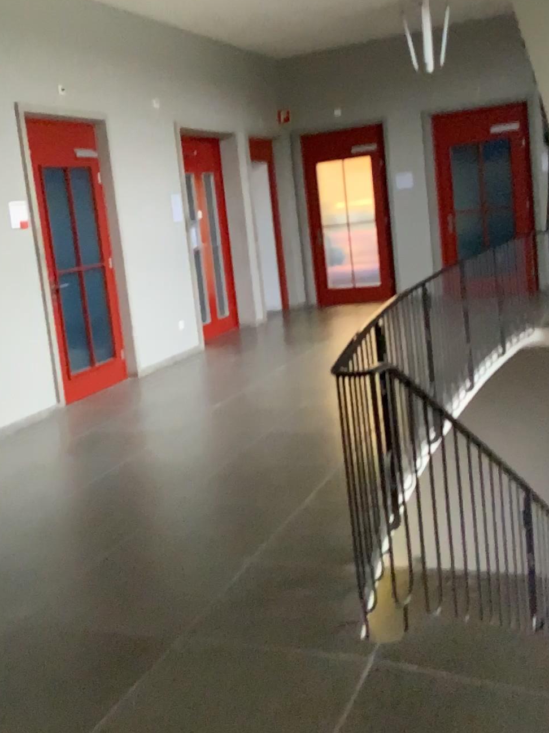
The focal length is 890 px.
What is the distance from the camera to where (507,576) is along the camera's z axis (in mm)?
4205

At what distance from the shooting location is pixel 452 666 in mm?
2816

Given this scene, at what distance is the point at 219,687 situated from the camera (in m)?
2.79

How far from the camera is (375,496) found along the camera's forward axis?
3669 mm

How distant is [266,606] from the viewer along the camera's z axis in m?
3.35

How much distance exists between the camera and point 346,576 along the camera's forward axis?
3568 millimetres

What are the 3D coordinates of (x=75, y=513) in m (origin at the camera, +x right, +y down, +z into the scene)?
(-1.02, 0.75, 4.56)

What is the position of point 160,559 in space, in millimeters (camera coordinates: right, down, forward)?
(-494, 831, 3869)

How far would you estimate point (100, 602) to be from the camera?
349cm

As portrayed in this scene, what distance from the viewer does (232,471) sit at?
503 cm

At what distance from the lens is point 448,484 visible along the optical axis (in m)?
3.63
